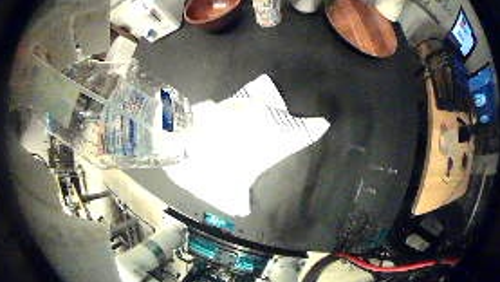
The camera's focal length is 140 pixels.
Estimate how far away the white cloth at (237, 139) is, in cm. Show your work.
Real size ≈ 21.9 cm
Endpoints: (198, 103), (268, 168)
Size in the image = √((268 − 198)² + (168 − 103)²) = 96 px
Depth = focal length × real size / size in the image = 140 × 21.9 / 96 = 31.9 cm
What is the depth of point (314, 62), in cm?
32.7
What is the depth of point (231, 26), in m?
0.381
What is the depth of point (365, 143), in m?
0.284
